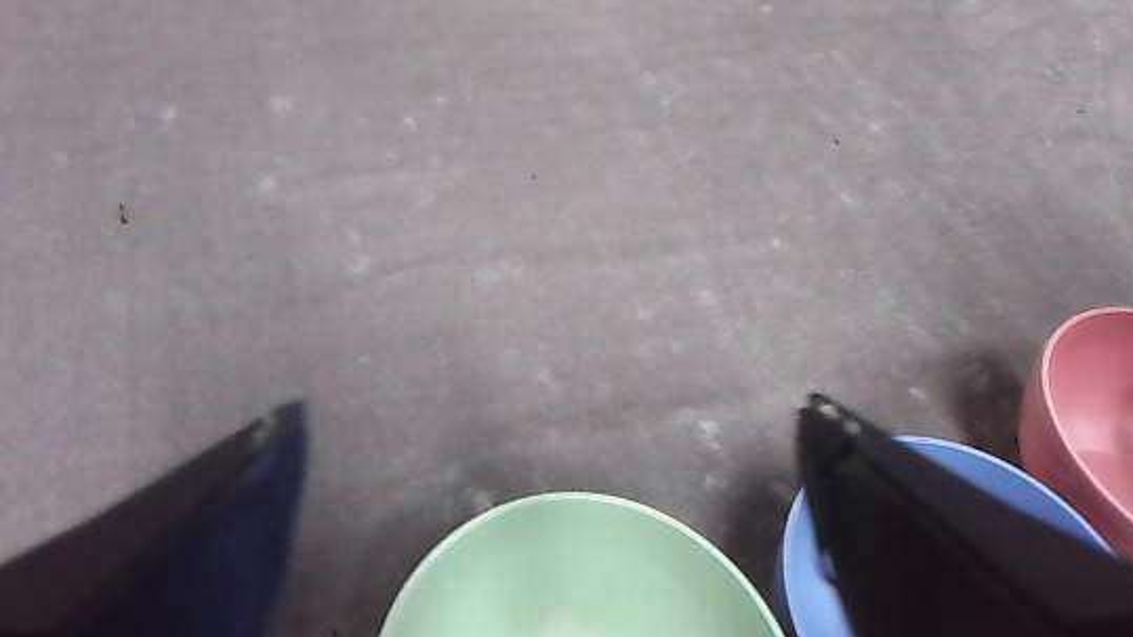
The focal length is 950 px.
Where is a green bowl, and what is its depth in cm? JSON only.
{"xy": [568, 614], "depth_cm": 39.3}
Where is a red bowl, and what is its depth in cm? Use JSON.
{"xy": [1115, 423], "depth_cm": 52.0}
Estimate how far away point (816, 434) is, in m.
0.13
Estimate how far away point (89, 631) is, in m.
0.08
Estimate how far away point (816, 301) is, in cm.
57.0
